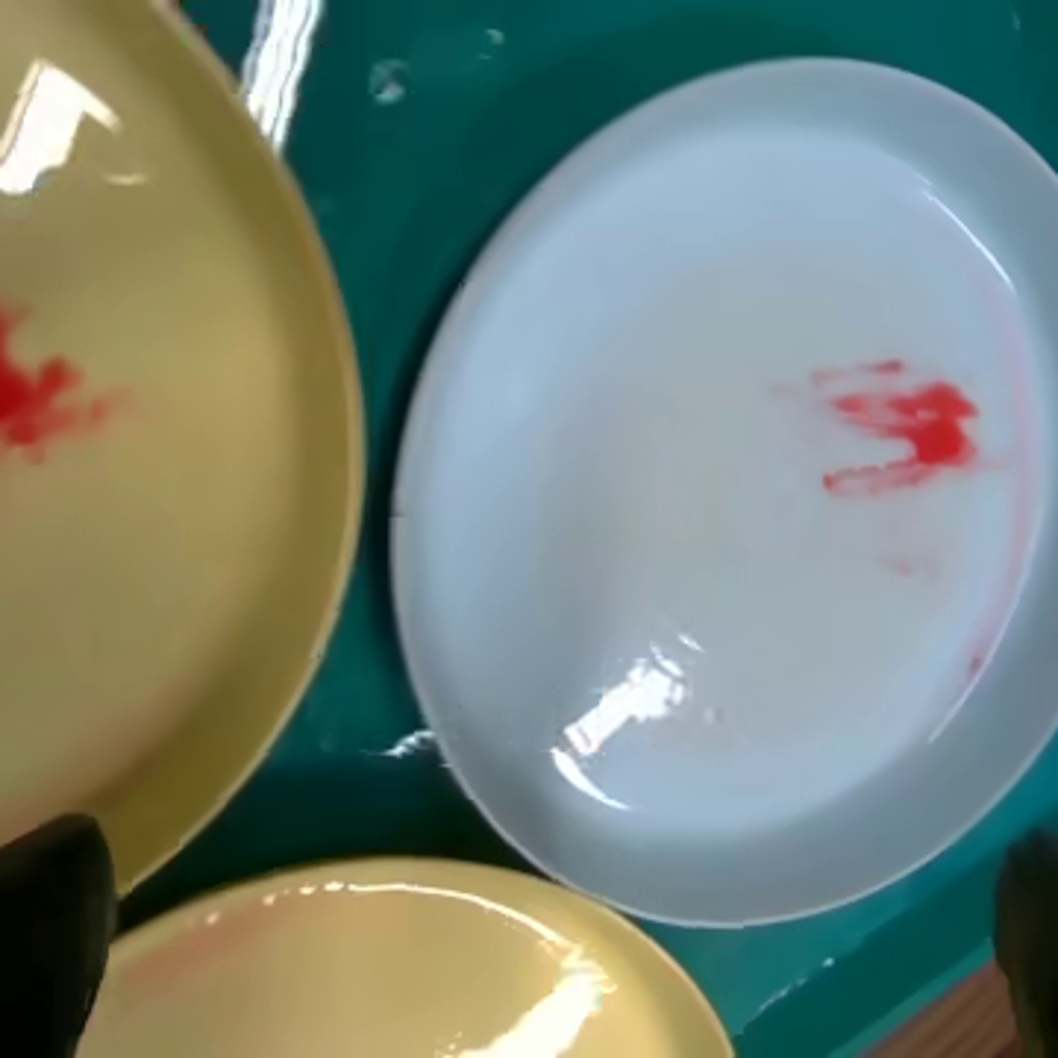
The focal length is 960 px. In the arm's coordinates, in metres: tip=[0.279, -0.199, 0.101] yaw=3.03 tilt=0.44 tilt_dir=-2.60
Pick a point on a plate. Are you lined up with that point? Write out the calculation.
Plate: at (774, 454)
Spot straight below the gripper: (372, 602)
Error right in the image ~ 0.094 m
Error up in the image ~ 0.028 m
Image right, in the arm's axes = (cos(yaw), sin(yaw)) = (cos(3.03), sin(3.03)) = (-0.994, 0.111)
Image up, in the arm's axes = (-sin(yaw), cos(yaw)) = (-0.111, -0.994)
Move = error right * image right + error up * image up = 0.094 * (-0.994, 0.111) + 0.028 * (-0.111, -0.994) = (-0.097, -0.017) m
New position = tip + move = (0.279, -0.199) + (-0.097, -0.017) = (0.182, -0.216) m
Length of the move = sqrt((-0.097)**2 + (-0.017)**2) = 0.098 m
Lined up (within 0.02 m)? 0.098 >= 0.02, so no
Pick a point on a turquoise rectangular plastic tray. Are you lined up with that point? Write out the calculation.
Turquoise rectangular plastic tray: at (433, 98)
Spot straight below the gripper: (372, 602)
Error right in the image ~ 0.014 m
Error up in the image ~ 0.097 m
Image right, in the arm's axes = (cos(yaw), sin(yaw)) = (cos(3.03), sin(3.03)) = (-0.994, 0.111)
Image up, in the arm's axes = (-sin(yaw), cos(yaw)) = (-0.111, -0.994)
Move = error right * image right + error up * image up = 0.014 * (-0.994, 0.111) + 0.097 * (-0.111, -0.994) = (-0.025, -0.095) m
New position = tip + move = (0.279, -0.199) + (-0.025, -0.095) = (0.254, -0.294) m
Length of the move = sqrt((-0.025)**2 + (-0.095)**2) = 0.098 m
Lined up (within 0.02 m)? 0.098 >= 0.02, so no
